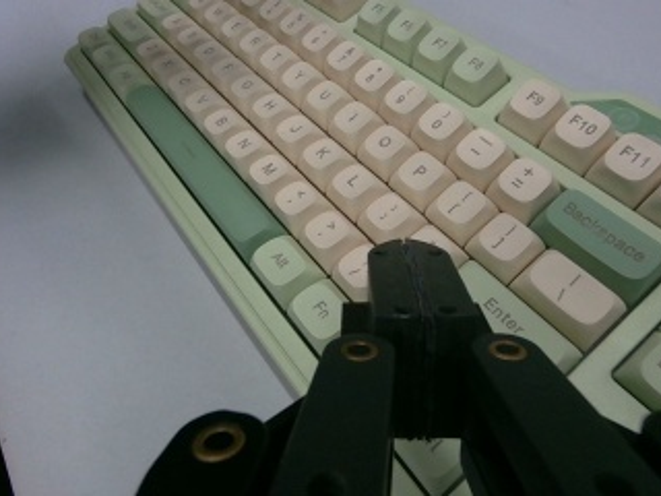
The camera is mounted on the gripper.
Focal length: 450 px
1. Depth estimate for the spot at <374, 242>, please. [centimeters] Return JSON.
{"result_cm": 15.0}
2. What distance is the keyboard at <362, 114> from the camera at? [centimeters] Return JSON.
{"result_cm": 17.2}
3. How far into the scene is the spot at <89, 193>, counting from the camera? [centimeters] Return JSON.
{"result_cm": 22.9}
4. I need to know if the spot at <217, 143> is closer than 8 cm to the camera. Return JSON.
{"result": false}
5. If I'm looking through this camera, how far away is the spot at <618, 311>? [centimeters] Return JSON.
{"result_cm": 11.5}
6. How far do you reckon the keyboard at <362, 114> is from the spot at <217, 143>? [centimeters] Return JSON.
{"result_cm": 6.0}
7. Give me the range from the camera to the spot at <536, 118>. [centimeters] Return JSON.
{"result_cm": 14.6}
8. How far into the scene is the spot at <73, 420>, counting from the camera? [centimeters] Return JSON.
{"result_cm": 16.8}
